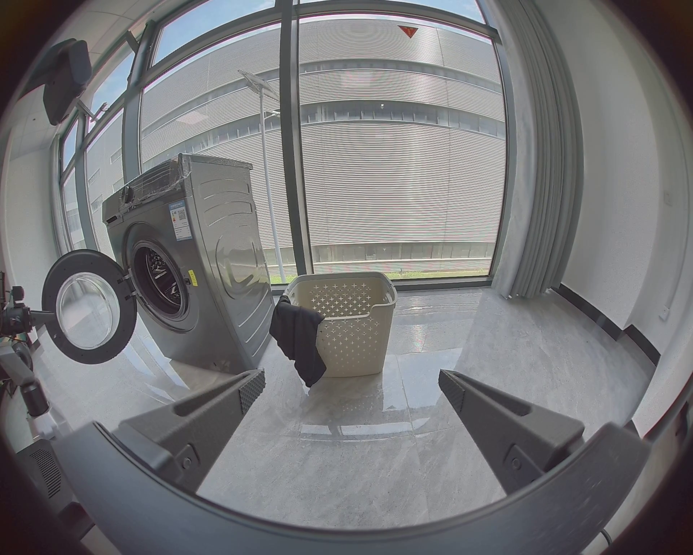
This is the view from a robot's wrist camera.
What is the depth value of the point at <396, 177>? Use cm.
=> 105.8 cm
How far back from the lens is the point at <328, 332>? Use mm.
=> 585 mm
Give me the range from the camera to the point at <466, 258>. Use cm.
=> 127.7 cm
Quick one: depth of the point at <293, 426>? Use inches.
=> 20.2 in
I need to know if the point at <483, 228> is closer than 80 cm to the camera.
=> No
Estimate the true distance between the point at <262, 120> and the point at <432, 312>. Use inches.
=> 61.7 in
